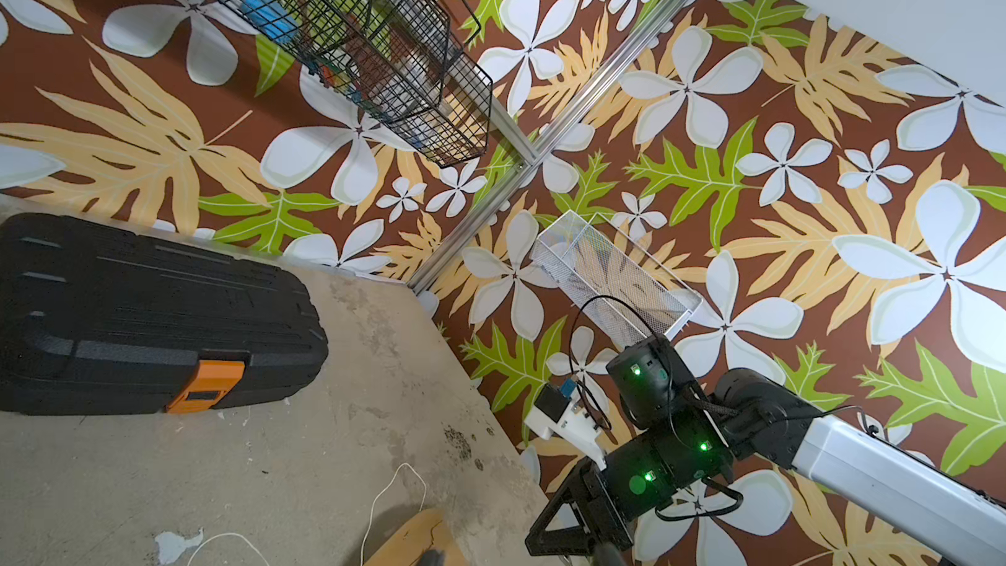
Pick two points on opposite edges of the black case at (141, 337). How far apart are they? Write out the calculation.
True size ≈ 13.8 cm
Edge pixels: (141, 235), (141, 413)
Apparent size = 413 - 235 = 178 px
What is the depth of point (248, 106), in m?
0.482
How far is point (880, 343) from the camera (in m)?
0.626
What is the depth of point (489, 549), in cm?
51.3
